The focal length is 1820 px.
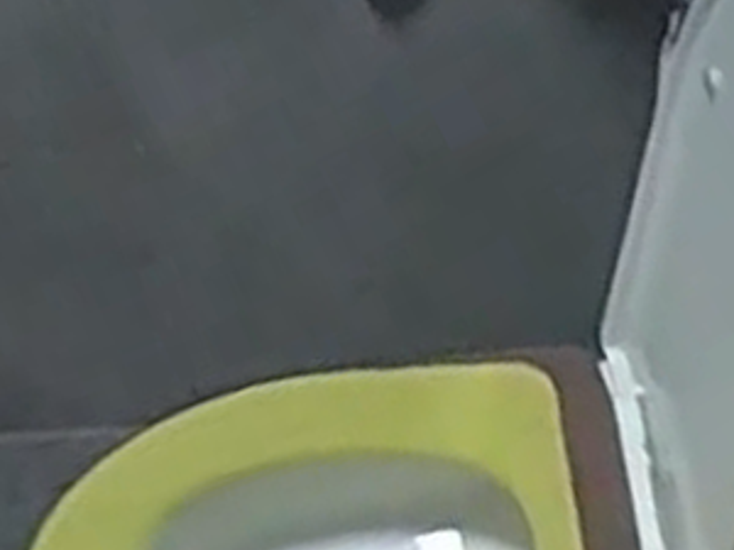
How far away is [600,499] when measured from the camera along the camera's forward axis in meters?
1.400

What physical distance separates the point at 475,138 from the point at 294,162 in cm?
17.8

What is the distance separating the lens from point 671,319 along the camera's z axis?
53.85 inches

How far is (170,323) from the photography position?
190.3 centimetres

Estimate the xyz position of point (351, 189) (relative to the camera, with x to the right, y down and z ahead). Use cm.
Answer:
(-1.5, -8.4, 177.8)

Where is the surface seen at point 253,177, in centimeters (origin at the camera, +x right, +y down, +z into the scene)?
(-10.9, -9.5, 177.7)

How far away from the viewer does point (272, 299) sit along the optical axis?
1876mm

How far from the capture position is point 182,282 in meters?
1.869

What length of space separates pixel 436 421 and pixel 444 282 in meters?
0.451

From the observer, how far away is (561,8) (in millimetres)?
1606

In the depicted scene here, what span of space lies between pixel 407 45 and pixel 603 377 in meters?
0.408

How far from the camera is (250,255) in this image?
1.846 meters

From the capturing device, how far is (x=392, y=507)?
4.920ft

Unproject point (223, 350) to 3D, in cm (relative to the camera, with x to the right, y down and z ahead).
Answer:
(-14.7, 7.7, 192.4)

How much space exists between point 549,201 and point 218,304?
36.2 cm

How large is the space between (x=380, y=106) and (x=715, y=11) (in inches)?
22.70

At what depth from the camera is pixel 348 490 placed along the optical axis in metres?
1.479
